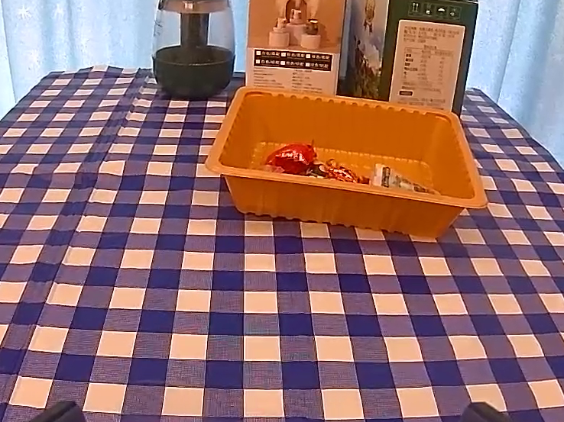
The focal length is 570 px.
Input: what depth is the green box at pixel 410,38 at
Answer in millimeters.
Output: approx. 670 millimeters
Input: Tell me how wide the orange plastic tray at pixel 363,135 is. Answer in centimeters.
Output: approx. 26.9 centimeters
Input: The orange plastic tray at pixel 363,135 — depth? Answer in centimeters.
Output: approx. 68.0 centimeters
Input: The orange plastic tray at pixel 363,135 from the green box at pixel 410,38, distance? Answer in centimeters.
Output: approx. 14.5 centimeters
